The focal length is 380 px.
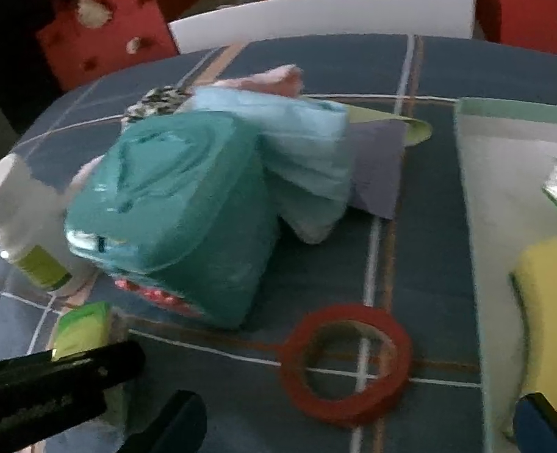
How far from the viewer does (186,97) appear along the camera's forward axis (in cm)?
28.4

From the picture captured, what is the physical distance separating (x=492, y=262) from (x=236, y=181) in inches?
5.16

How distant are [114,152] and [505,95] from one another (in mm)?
286

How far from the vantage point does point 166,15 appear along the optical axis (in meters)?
0.48

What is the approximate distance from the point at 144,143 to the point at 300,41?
29.9 centimetres

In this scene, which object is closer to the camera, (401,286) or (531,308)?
(531,308)

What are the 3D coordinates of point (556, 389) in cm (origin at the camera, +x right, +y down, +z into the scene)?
(10.1, 5.8, 10.0)

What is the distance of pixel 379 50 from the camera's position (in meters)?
0.34

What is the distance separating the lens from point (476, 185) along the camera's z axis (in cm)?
20.0

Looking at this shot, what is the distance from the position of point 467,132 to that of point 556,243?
0.12 meters

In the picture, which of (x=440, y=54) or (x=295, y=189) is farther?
(x=440, y=54)

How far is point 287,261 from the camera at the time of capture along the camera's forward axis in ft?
0.68

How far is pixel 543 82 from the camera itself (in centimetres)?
26.5

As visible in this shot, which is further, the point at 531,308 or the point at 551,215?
the point at 551,215

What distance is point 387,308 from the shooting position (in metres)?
0.17

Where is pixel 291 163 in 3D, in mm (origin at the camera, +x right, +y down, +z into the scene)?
(6, -29, 174)

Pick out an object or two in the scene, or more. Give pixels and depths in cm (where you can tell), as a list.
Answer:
- red tape ring (346,365)
- light blue cloth (308,159): 16.8 cm

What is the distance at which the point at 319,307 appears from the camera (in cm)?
18.4
